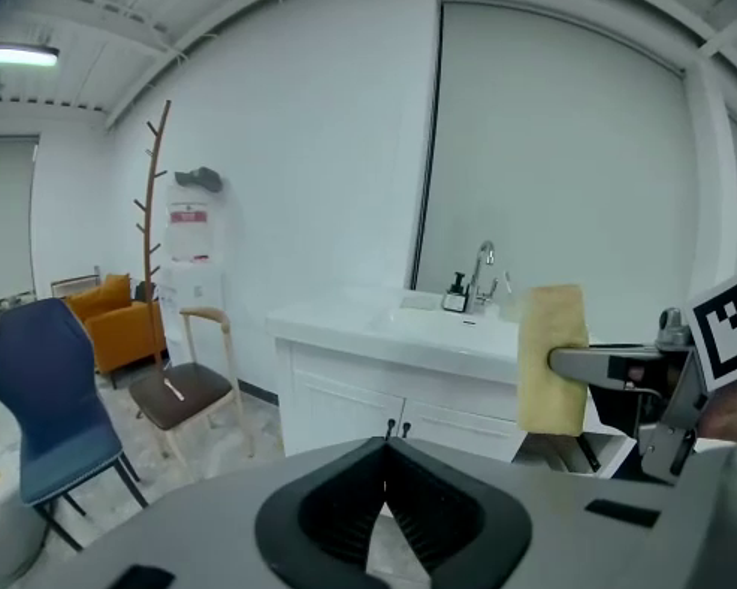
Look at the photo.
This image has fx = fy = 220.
If you measured straight from the point at (441, 245) to the point at (189, 452) with a ruler, what would you get (centimetres)? Number only.
Answer: 158.7
What's the range from the camera to the point at (302, 346) (centimetres)? Number only.
Answer: 52.5
Depth check: is the point at (441, 245) in front of the point at (384, 361) from the camera's point of view?
Answer: No.
The point at (189, 452) — depth (centimetres)? Number only.
Answer: 79.3
From where this photo was taken, how far away is the point at (187, 446) (centimetres)? Number only.
Answer: 82.3
Which lies at a shorter distance from the camera: the point at (574, 338) or the point at (331, 224)?
Answer: point at (574, 338)
